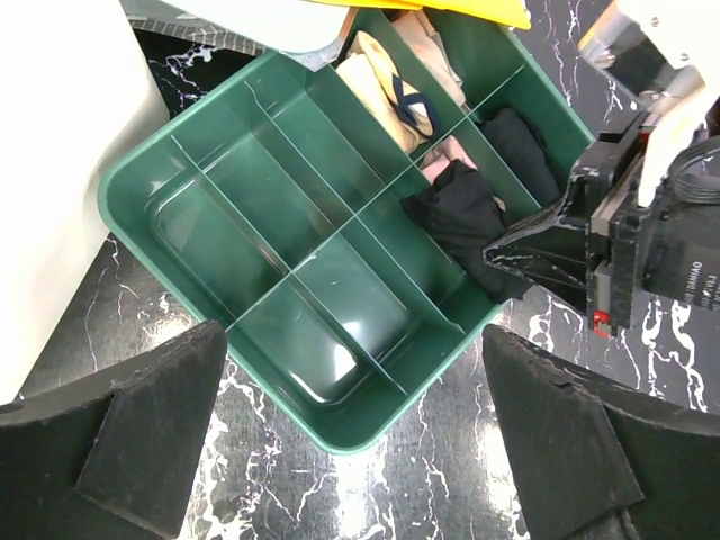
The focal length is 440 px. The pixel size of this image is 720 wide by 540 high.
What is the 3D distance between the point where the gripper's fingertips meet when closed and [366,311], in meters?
0.220

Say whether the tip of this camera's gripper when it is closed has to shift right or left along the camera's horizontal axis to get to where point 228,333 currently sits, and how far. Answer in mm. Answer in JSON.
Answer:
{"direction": "left", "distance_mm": 87}

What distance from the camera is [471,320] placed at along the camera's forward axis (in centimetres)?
31.8

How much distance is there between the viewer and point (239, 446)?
34.3cm

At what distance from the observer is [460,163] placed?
293 mm

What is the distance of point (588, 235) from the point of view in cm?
19.7

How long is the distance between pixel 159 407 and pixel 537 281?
0.232 meters

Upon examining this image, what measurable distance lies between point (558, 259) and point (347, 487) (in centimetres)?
25.0

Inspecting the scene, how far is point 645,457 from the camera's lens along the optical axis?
0.064m

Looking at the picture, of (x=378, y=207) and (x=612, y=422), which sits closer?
(x=612, y=422)

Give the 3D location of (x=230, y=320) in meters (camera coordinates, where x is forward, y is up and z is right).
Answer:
(0.337, -0.035, -0.101)

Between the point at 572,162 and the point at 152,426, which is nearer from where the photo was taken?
the point at 152,426

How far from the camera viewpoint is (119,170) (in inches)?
10.10

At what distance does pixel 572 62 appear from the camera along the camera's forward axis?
17.37 inches

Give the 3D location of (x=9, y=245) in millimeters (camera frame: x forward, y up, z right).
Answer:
(216, 14, -175)

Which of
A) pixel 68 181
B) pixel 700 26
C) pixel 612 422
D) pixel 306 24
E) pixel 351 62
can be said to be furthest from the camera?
pixel 351 62

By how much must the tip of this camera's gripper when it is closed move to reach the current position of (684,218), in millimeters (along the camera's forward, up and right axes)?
(31, 42, 136)

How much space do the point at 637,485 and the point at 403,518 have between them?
35.1 centimetres

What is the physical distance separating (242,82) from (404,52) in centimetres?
13.1

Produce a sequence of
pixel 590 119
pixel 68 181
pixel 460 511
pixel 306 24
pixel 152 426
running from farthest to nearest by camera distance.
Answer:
pixel 590 119
pixel 460 511
pixel 306 24
pixel 68 181
pixel 152 426

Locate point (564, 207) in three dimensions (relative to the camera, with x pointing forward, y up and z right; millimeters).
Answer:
(214, 33, 99)

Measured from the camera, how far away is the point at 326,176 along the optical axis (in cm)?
36.8

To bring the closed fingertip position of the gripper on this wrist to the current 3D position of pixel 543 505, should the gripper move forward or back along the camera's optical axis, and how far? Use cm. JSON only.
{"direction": "back", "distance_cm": 5.0}

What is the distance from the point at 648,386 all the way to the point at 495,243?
28.8 centimetres

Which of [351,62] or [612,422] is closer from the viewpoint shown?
[612,422]

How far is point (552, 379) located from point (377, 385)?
0.255m

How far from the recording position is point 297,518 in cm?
35.0
